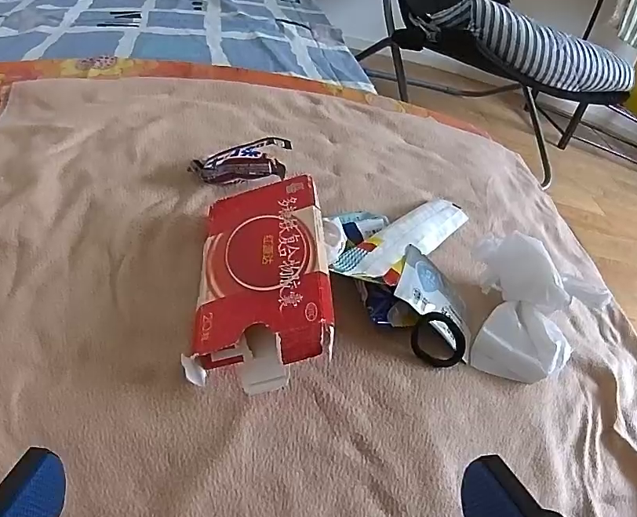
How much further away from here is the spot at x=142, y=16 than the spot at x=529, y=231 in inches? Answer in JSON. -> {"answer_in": 12.9}
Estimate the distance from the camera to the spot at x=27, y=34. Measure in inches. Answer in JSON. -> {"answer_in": 26.9}
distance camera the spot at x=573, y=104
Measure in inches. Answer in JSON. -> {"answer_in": 78.8}
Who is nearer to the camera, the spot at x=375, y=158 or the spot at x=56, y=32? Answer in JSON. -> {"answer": "spot at x=375, y=158"}
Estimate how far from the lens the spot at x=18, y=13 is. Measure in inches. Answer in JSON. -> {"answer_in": 29.6}
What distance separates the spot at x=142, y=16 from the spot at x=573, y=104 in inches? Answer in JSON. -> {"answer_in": 77.6}
